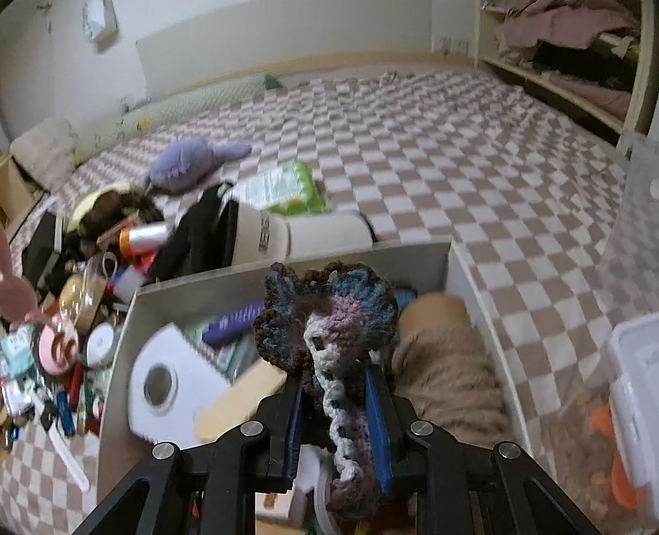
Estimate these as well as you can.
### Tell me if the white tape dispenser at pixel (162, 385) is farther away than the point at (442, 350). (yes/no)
yes

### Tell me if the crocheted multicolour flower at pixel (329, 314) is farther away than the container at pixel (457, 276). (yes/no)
no

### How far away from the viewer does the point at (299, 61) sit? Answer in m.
0.949 m

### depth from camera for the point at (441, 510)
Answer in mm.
43 mm

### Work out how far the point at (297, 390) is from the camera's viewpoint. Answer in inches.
3.9 in

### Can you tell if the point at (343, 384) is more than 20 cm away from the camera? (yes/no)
no

